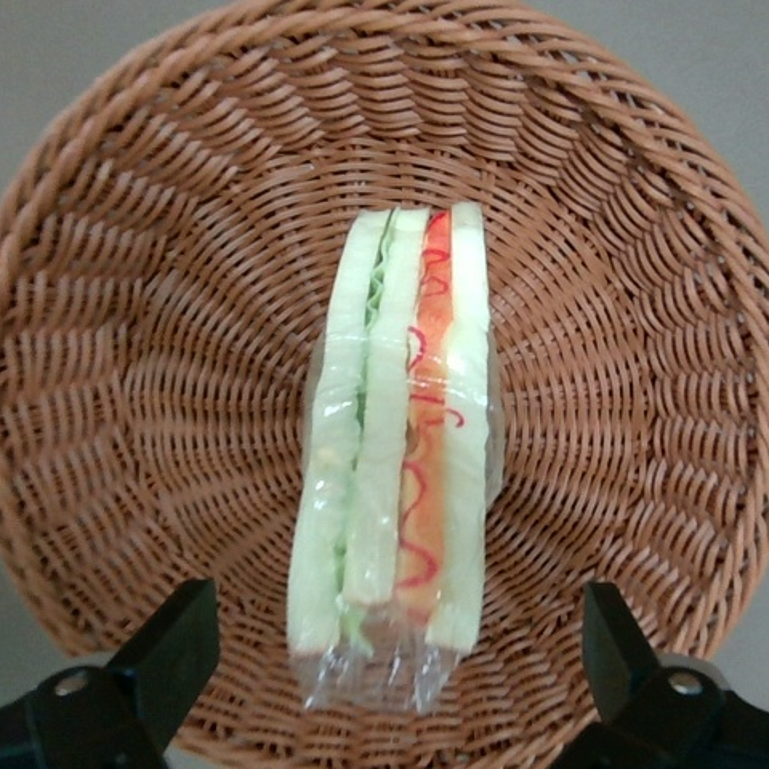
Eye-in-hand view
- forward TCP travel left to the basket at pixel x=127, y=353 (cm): 10.3
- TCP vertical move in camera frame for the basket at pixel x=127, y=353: up
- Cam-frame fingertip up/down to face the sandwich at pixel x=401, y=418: up
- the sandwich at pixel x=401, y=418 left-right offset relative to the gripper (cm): left 0.1
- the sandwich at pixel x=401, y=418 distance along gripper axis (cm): 0.8
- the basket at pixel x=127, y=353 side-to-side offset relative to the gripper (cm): left 12.1
